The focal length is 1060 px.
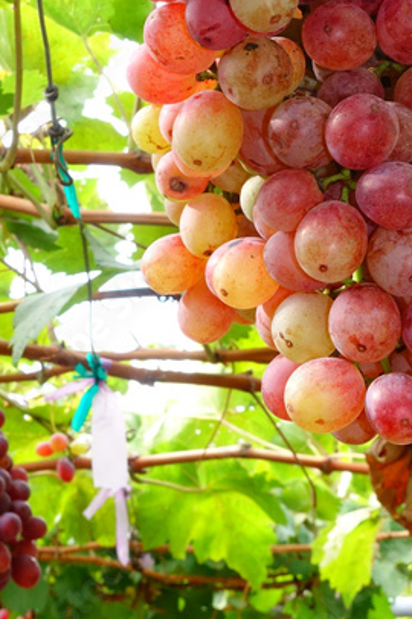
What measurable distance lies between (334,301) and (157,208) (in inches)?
45.0

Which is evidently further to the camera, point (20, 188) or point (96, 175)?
point (96, 175)

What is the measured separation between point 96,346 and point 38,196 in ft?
1.72

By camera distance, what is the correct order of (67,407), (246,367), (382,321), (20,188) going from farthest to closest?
(67,407)
(246,367)
(20,188)
(382,321)

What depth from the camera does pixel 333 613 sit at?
4.02 m

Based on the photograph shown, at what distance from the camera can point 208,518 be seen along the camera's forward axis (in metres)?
2.73

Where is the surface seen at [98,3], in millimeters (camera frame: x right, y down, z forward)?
(-149, -420, 1419)

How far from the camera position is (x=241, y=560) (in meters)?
2.68

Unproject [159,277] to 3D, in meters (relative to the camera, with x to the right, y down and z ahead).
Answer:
(-0.04, -0.03, 0.83)

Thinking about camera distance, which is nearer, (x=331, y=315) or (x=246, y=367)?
(x=331, y=315)

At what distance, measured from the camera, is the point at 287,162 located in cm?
69

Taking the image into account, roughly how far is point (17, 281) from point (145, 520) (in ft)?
3.22

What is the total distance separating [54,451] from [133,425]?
3.22 feet

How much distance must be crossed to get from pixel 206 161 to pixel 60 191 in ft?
2.78

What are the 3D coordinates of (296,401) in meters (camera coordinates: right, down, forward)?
(0.05, 0.05, 0.67)

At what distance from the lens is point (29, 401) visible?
8.18 ft

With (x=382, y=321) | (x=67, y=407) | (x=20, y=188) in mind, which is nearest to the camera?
(x=382, y=321)

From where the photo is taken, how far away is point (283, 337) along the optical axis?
27.7 inches

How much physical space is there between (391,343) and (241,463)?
2.32 m

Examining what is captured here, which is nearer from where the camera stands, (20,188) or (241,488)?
(20,188)

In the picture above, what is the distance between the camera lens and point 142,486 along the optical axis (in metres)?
2.94

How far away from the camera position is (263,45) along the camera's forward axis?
66cm

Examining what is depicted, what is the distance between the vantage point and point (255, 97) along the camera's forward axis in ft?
2.19
